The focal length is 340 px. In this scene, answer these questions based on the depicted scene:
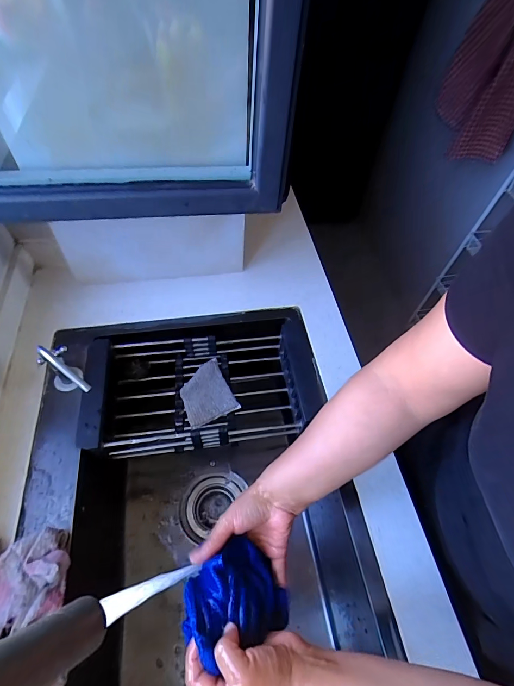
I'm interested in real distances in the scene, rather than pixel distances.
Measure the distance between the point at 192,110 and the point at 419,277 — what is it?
43.58 inches

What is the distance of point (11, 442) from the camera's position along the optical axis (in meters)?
0.496

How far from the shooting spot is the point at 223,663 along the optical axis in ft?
0.996

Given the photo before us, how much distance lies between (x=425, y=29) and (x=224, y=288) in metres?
1.017

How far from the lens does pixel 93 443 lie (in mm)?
507

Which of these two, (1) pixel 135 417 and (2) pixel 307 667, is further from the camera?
(1) pixel 135 417

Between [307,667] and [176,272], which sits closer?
[307,667]

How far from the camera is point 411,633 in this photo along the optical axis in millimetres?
397

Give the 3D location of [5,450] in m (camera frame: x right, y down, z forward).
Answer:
(-0.354, 0.151, 0.486)

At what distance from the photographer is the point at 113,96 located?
861 millimetres

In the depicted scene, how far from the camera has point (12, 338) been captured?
59.0cm

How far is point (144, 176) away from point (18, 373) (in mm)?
378

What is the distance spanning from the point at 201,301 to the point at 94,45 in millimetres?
588

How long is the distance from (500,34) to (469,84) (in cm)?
10.3

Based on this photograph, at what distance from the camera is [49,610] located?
37.5 cm

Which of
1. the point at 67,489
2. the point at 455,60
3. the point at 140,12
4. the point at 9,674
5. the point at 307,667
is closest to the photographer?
the point at 9,674

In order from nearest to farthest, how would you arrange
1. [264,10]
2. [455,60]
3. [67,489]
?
1. [264,10]
2. [67,489]
3. [455,60]

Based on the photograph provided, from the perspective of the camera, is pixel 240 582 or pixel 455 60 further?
pixel 455 60

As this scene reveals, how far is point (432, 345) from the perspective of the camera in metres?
0.317

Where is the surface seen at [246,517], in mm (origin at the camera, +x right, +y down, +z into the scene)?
(-13, 207, 408)

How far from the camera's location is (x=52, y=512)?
0.454 meters

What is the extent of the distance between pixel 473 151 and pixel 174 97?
80.6cm

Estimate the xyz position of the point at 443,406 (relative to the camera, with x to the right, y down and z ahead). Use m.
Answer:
(0.194, 0.066, 0.359)
